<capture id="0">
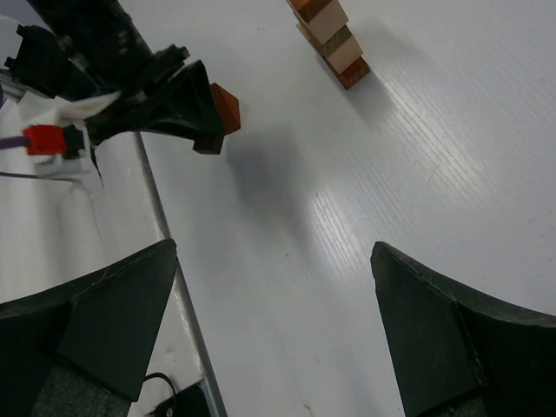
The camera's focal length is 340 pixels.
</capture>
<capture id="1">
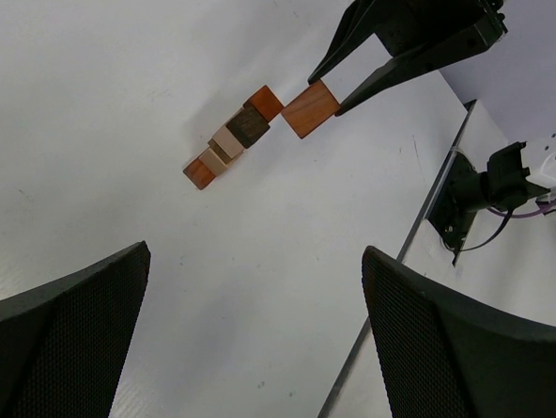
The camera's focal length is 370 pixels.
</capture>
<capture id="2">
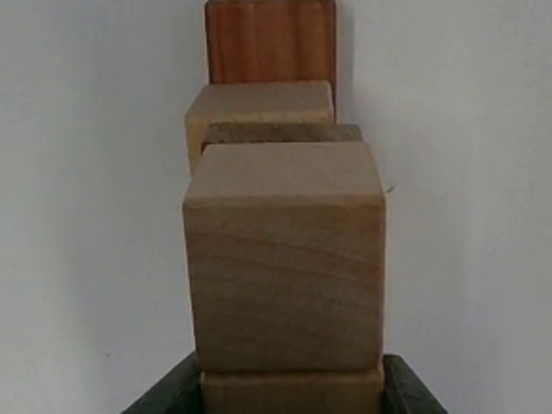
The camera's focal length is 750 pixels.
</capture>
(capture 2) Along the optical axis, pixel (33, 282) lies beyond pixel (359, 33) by 2.8 cm.
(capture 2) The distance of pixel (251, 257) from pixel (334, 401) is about 2.9 cm.
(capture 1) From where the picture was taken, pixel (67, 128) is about 34.8 cm away.
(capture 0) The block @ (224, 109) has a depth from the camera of 40.2 cm.
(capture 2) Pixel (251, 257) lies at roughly 11.2 cm from the camera.
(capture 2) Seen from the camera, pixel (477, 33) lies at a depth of 18.5 cm.
